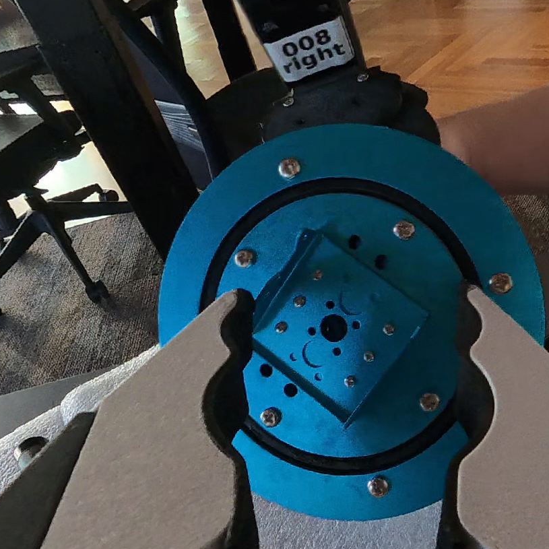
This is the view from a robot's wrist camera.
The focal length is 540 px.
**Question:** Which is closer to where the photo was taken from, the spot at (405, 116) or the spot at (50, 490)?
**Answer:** the spot at (50, 490)

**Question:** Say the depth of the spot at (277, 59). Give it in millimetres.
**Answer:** roughly 284 mm

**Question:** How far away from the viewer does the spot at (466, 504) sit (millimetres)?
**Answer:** roughly 68 mm

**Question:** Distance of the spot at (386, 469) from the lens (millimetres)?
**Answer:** roughly 140 mm

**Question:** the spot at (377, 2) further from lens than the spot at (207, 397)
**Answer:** yes

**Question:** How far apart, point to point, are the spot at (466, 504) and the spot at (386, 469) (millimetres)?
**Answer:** roughly 76 mm

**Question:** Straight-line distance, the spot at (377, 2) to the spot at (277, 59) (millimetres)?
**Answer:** roughly 3599 mm

